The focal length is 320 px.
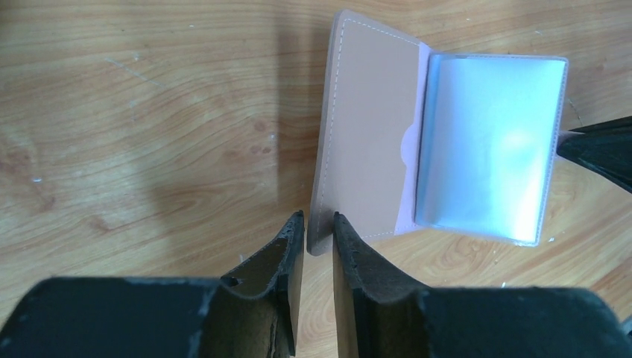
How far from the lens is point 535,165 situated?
0.161 m

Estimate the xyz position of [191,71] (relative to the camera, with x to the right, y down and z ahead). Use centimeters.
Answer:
(-5.5, -4.7, 13.5)

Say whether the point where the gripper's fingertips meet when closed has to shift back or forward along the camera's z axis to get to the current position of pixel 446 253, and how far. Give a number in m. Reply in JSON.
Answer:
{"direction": "forward", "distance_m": 0.062}

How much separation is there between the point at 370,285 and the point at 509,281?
0.222 metres

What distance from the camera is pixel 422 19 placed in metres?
0.178

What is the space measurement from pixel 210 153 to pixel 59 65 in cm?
6.2

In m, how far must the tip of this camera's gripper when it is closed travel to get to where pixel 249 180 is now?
0.038

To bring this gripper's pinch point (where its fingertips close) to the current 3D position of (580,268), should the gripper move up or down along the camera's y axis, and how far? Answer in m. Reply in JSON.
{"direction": "down", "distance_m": 0.059}

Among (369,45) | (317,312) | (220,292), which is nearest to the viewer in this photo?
(220,292)

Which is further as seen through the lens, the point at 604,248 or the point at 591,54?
the point at 604,248

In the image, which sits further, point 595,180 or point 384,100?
point 595,180

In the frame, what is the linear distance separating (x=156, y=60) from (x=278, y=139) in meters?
0.060

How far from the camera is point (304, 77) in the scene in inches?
6.12

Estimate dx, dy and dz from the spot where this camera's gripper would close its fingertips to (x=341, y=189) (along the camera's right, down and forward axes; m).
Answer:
(0.011, -0.014, 0.001)

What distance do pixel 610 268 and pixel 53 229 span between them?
0.425 m

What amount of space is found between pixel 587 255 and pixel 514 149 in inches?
7.97

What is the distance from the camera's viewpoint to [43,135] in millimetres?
118

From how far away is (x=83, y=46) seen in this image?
0.392 feet

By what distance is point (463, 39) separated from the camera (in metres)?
0.192

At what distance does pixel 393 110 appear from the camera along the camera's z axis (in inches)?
6.41

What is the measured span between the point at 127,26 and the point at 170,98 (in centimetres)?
3.0

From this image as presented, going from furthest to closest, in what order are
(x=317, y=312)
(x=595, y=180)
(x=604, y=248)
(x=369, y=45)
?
(x=604, y=248)
(x=595, y=180)
(x=317, y=312)
(x=369, y=45)

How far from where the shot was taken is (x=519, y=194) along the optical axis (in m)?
0.164

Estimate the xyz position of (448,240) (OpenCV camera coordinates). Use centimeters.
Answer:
(8.3, 3.8, 21.1)

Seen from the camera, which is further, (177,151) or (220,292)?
(177,151)

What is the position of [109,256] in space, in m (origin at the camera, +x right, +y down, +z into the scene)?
(-0.089, 0.031, 0.133)

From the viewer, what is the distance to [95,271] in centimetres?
13.2
